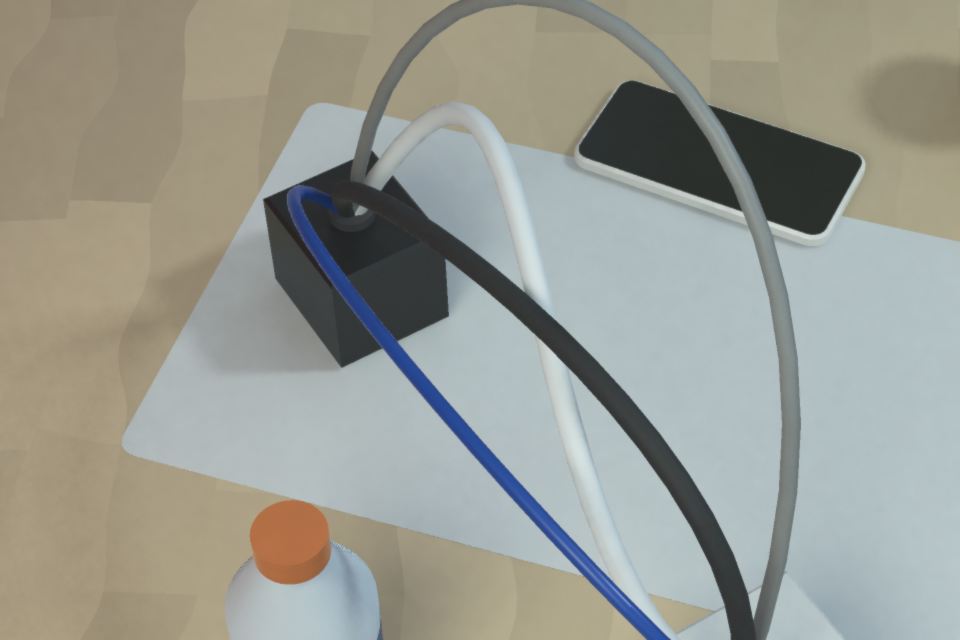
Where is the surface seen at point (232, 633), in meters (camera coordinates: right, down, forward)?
(-0.097, 0.123, 0.804)

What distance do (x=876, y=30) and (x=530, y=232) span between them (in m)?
0.44

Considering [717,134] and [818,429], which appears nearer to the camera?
[717,134]

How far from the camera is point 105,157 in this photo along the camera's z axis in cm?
113.5

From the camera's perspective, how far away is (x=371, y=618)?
0.81 m

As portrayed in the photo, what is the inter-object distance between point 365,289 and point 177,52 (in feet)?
0.87

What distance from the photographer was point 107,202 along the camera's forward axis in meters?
1.11

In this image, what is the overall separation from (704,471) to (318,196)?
22.8cm

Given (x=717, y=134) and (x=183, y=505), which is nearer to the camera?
(x=717, y=134)

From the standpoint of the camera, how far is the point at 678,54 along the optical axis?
1177 mm

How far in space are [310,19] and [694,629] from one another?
19.82 inches

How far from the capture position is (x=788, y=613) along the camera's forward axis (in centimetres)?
85.6

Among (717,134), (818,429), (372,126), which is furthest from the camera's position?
(818,429)

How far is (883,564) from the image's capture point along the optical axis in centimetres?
94.8

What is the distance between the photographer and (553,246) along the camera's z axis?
108.2 cm

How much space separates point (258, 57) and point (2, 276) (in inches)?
8.15

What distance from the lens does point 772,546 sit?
2.595 ft

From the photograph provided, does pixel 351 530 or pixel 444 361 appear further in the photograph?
pixel 444 361

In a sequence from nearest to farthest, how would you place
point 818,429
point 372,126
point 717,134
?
point 717,134, point 372,126, point 818,429

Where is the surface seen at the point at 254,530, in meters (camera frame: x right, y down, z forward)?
(-0.086, 0.080, 0.778)

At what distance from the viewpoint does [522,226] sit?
827mm

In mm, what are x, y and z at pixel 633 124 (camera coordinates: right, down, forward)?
(85, -108, 1128)

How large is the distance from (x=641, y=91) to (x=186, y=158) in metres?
0.26
